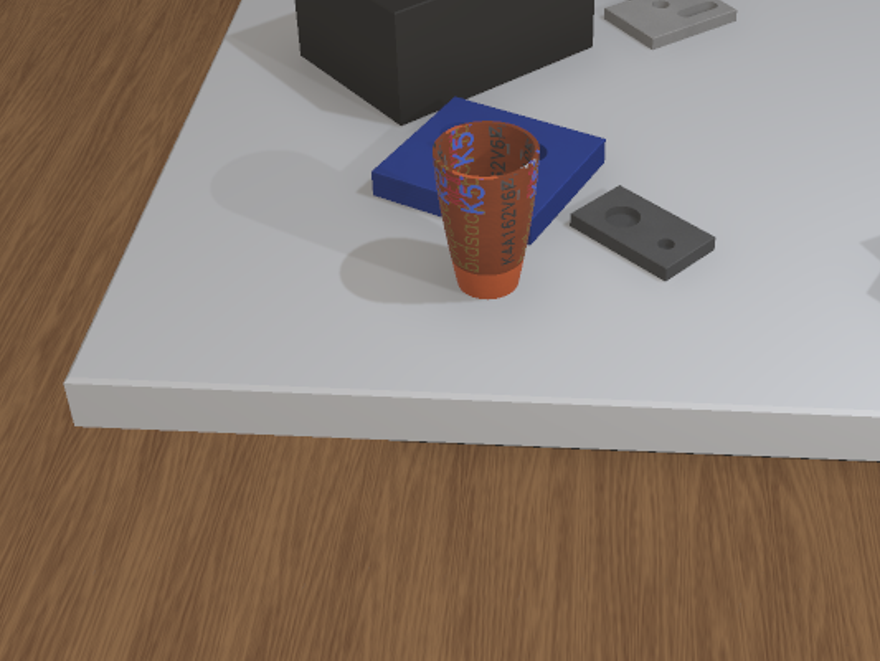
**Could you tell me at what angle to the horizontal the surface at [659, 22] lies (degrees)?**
0

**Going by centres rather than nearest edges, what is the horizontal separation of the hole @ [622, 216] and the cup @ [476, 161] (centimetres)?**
7.7

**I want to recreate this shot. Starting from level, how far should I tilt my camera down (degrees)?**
40

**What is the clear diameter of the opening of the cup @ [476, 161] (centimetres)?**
4.4

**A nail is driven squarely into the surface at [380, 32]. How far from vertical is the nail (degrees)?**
90

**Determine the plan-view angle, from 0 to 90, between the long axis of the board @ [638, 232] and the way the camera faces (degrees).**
40

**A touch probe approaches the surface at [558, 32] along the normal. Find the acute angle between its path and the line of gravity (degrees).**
90

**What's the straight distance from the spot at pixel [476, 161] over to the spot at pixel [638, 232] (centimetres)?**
9.1

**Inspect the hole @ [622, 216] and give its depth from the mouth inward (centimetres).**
0.5

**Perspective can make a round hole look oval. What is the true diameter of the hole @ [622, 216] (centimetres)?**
1.8

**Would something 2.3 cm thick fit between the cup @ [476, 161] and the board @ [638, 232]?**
Yes

